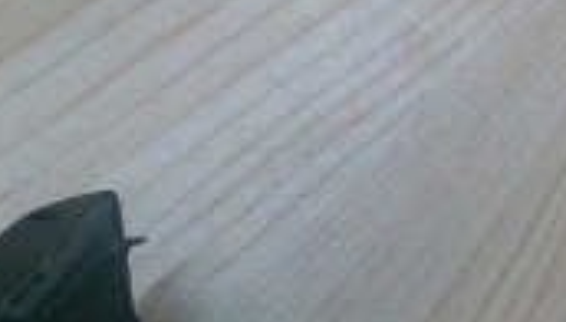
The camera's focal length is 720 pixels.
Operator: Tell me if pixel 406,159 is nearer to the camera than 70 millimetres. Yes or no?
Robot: No.
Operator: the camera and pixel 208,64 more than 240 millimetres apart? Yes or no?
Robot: No.
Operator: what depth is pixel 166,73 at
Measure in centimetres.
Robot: Approximately 13.6 centimetres.
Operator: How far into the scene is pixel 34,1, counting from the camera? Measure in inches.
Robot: Approximately 5.7 inches.
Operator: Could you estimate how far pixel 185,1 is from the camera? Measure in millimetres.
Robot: Approximately 143 millimetres.
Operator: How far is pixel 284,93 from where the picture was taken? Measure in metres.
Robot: Approximately 0.132 metres.
